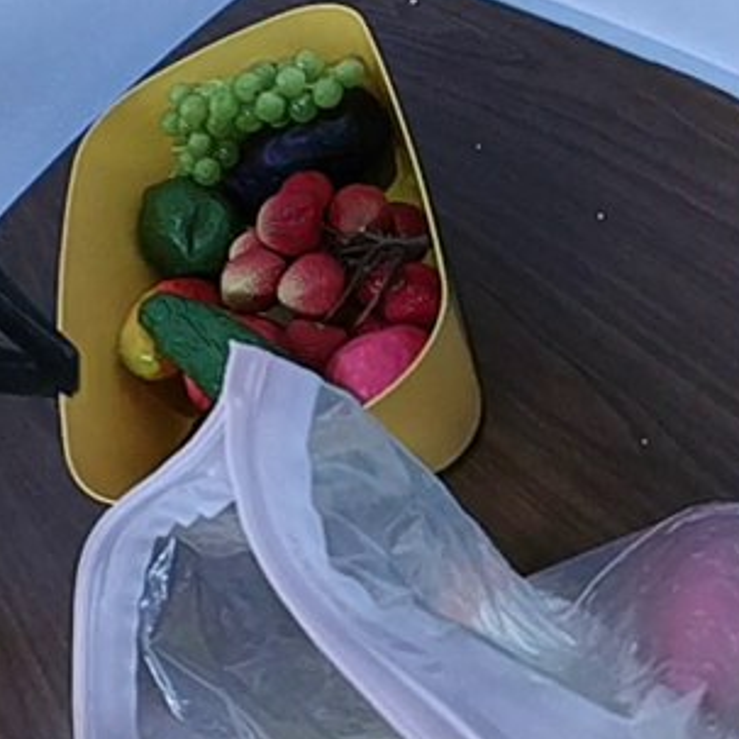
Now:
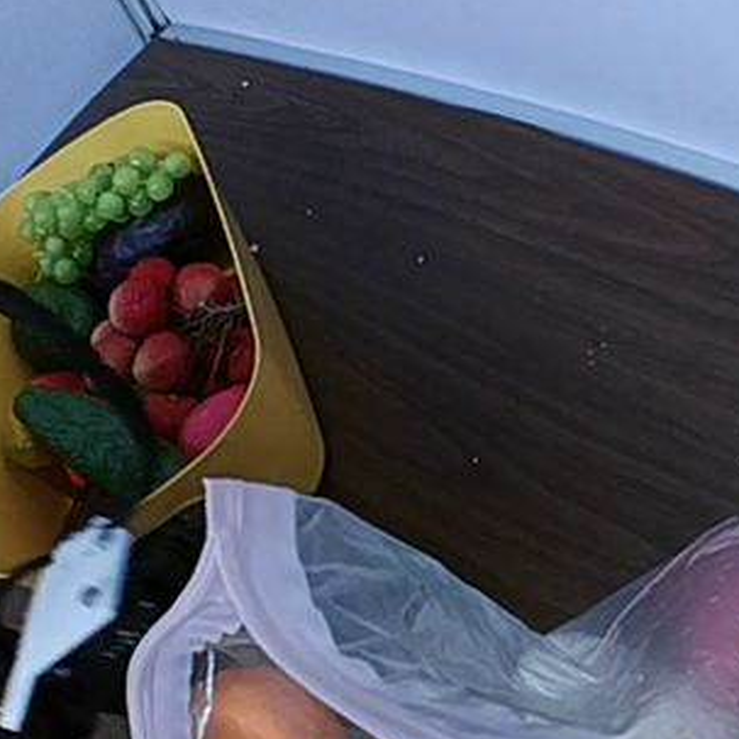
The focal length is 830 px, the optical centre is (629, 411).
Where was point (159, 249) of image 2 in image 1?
[316, 163]
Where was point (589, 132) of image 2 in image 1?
out of view
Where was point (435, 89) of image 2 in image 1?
[623, 37]
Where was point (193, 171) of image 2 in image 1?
[364, 84]
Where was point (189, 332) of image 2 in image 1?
[346, 258]
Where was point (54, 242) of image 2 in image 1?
[199, 138]
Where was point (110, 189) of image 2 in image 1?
[272, 88]
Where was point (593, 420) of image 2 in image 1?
out of view
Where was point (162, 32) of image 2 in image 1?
out of view
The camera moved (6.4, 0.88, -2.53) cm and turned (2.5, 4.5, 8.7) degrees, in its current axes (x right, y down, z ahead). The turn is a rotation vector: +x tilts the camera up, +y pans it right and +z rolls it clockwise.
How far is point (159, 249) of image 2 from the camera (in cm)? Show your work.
In image 1: (316, 163)
Lens distortion: too large to triangulate
Depth ≈ 48.4 cm
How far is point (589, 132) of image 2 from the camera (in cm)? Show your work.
In image 1: out of view, so can't triangulate
Depth ≈ 57.1 cm
